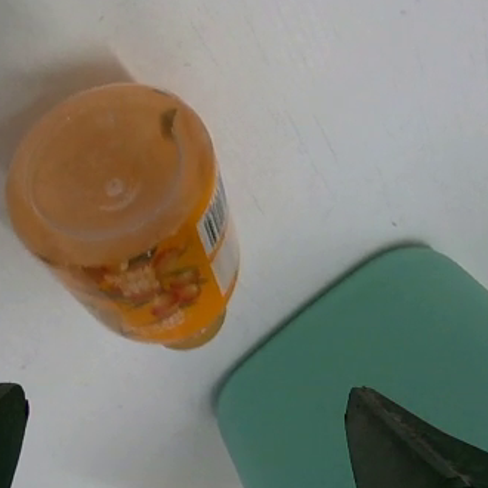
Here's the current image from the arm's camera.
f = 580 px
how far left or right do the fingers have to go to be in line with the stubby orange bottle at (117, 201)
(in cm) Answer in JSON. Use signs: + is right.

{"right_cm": -2.0}

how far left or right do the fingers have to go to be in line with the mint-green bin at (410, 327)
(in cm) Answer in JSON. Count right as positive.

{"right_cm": 11.3}

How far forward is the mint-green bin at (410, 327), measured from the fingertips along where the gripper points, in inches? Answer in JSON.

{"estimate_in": 4.4}

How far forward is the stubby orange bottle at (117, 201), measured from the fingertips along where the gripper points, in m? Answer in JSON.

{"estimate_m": 0.053}

